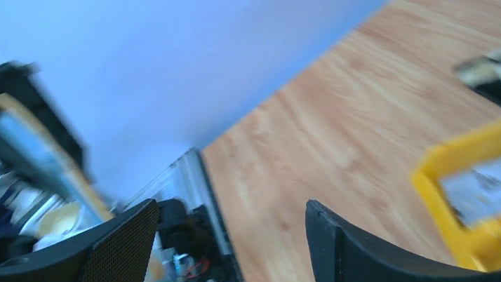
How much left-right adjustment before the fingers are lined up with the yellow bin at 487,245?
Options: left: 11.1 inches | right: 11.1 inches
right: 11.1 inches
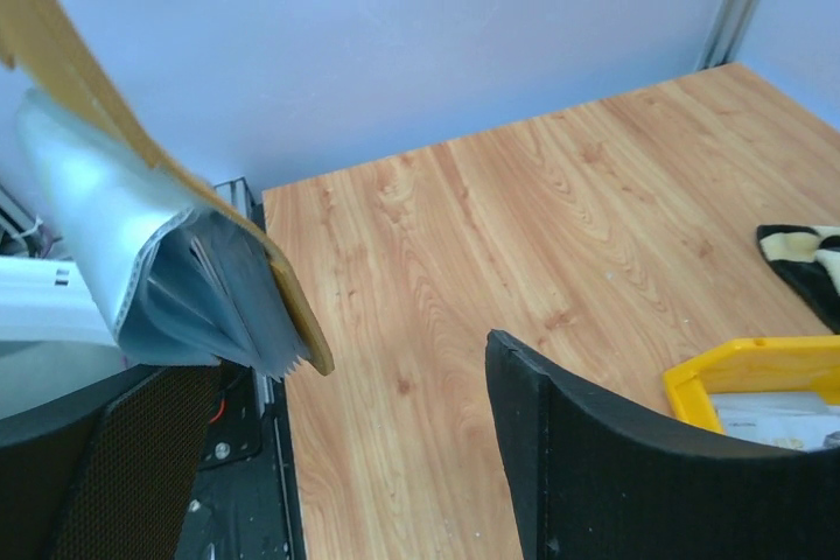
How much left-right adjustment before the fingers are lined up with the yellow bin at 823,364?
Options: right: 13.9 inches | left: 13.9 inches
right: 13.9 inches
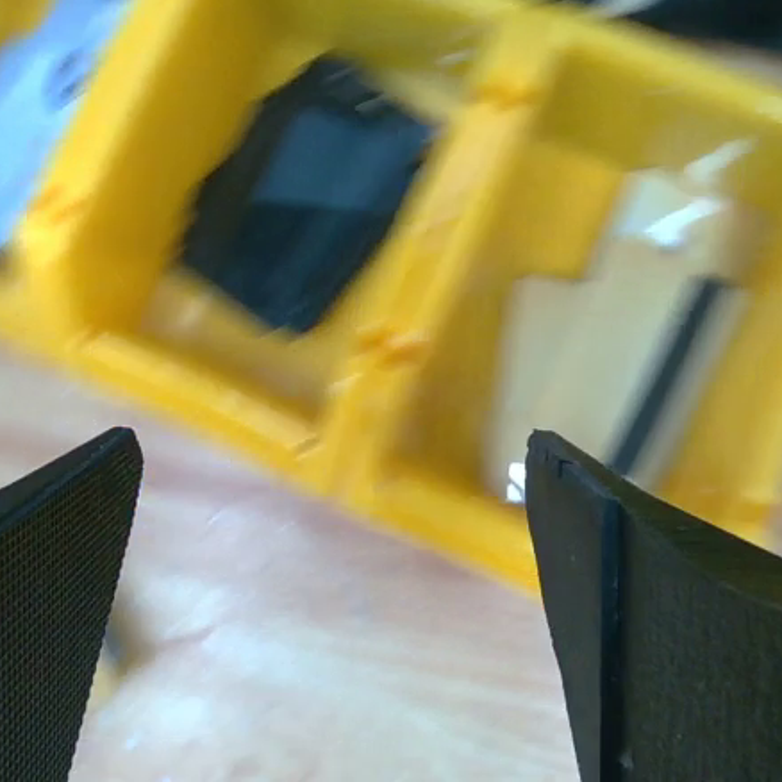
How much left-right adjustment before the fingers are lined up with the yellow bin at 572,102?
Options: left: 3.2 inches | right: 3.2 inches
right: 3.2 inches
